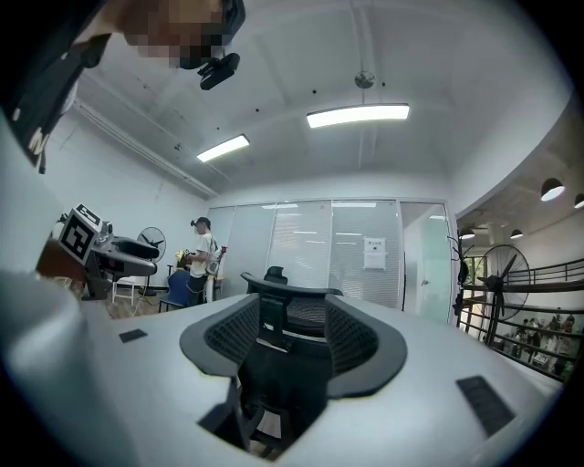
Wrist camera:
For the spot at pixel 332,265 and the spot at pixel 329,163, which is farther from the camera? The spot at pixel 329,163.
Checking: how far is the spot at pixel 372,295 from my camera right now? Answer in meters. Around 1.72 m.
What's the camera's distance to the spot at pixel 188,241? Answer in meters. Around 2.86 m.
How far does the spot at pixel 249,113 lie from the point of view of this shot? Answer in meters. Around 1.92 m.
